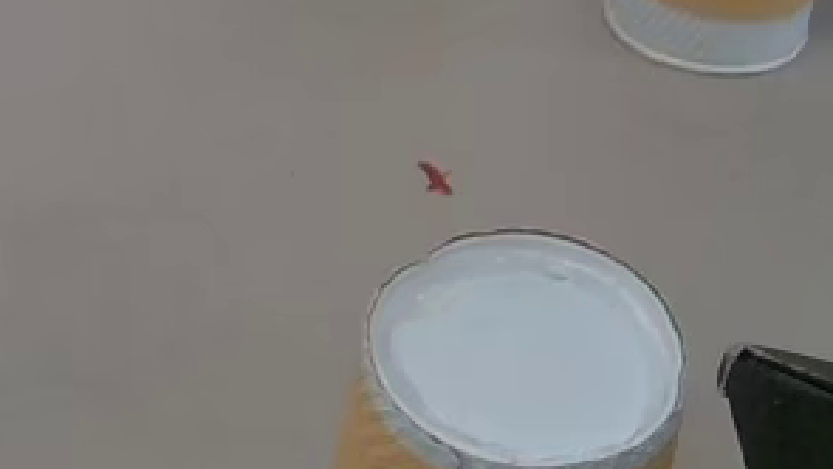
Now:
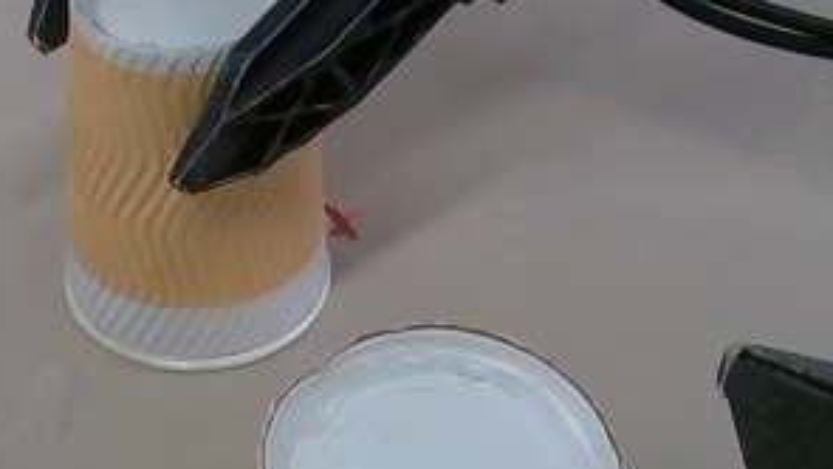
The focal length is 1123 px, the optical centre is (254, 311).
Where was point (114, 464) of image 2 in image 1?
[225, 379]
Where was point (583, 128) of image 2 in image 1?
[669, 99]
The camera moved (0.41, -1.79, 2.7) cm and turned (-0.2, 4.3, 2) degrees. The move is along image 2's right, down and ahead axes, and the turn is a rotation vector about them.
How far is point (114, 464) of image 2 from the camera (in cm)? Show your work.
Match in image 1: (225, 379)
Lens distortion: small
Corrected for the turn = (225, 379) rotated by (0.2, -4.3, -2) degrees = (143, 378)
Parallax in y = 378 − 464 = -86 px
Pixels from centre = 378 − 311 = 67 px
Depth = (focal length × move down − pixels from centre × move ahead) ÷ parallax = (1123 × (-1.79) − 67 × 2.7) ÷ (-86) = (-2010.17 − 180.9) ÷ (-86) = -2191.07 ÷ (-86) = 25.5 cm
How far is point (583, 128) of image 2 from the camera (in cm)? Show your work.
Match in image 1: (669, 99)
Lens distortion: small
Corrected for the turn = (669, 99) rotated by (0.2, -4.3, -2) degrees = (568, 88)
Parallax in y = 88 − 128 = -40 px
Pixels from centre = 88 − 311 = -223 px
Depth = (focal length × move down − pixels from centre × move ahead) ÷ parallax = (1123 × (-1.79) − (-223) × 2.7) ÷ (-40) = (-2010.17 − (-602.1)) ÷ (-40) = -1408.07 ÷ (-40) = 35.2 cm
